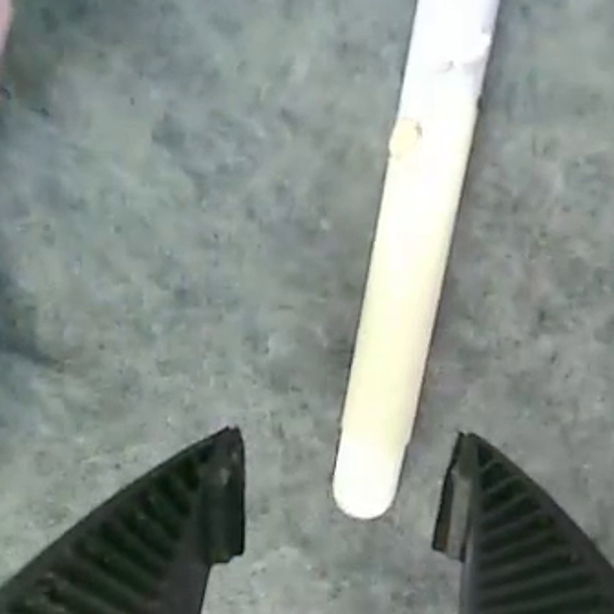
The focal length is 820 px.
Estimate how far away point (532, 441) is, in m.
0.148
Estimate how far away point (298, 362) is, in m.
0.144
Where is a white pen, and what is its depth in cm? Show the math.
Location: (426, 201)
Edges: (383, 194), (458, 208)
Span in the image = sqrt((458 - 383)^2 + (208 - 194)^2) = 76 px
Actual span ≈ 1.2 cm
Distance = focal length * actual span / span in the image = 820 * 1.2 / 76 = 12.9 cm
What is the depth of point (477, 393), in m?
0.146
